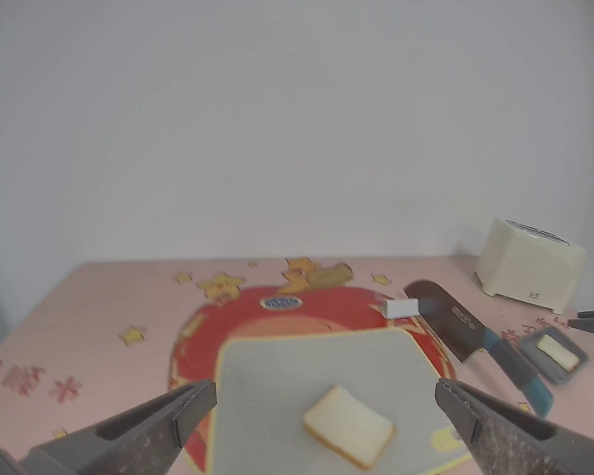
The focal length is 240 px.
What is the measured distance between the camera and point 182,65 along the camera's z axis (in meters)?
0.32

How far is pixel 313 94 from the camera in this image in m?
0.37

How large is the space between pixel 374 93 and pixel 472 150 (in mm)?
246

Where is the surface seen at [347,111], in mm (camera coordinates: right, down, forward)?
(80, -214, 384)

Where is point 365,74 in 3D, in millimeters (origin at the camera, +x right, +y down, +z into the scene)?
(104, -265, 346)

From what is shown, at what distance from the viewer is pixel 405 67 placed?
33.5cm

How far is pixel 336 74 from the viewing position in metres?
0.35

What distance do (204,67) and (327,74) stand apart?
0.19 metres

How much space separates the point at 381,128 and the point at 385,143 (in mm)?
30

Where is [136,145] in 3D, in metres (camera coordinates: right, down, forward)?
(-0.291, -0.171, 0.393)

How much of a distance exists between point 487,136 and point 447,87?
14.6 centimetres

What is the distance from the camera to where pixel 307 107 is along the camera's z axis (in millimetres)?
379

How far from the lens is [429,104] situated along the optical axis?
371 mm

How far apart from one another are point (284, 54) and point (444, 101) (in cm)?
28.4

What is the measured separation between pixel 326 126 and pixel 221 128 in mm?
178

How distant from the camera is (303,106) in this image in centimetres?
37.8

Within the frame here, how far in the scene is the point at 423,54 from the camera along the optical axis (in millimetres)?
319

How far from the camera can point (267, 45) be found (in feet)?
1.04
